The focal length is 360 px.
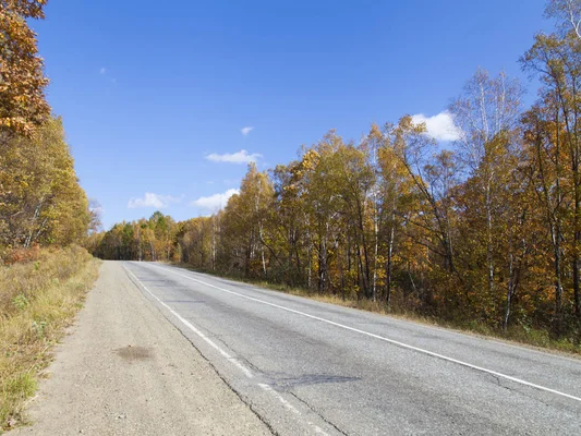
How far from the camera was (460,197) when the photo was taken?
1737 centimetres

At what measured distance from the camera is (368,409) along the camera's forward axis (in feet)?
13.6

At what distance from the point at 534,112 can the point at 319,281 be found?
1823 centimetres

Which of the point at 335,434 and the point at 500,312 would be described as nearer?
the point at 335,434

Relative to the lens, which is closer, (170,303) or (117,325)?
(117,325)

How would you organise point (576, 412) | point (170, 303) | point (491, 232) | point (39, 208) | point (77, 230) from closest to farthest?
1. point (576, 412)
2. point (170, 303)
3. point (491, 232)
4. point (39, 208)
5. point (77, 230)

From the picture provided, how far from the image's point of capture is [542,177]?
1461cm

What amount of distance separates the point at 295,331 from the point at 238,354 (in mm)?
2407

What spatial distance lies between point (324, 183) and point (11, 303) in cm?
1798

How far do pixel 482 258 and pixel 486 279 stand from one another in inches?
49.5

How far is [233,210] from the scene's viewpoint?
37.9 meters

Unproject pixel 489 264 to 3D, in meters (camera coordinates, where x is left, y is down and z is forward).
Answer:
(-8.35, 1.94, 14.95)

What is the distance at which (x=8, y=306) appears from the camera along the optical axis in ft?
30.2

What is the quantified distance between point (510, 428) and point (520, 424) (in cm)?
21

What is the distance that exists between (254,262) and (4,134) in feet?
92.5

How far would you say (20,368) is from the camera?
16.2 ft

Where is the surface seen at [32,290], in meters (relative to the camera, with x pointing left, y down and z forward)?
(7.93, 2.23, 10.91)

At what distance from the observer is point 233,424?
12.3 ft

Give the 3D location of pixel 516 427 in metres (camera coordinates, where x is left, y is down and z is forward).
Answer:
(-2.38, 2.21, 3.77)

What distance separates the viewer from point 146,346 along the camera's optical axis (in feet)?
22.4

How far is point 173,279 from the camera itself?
23.9 meters

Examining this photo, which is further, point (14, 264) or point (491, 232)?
point (14, 264)

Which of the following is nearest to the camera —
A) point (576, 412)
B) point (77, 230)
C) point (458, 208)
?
point (576, 412)
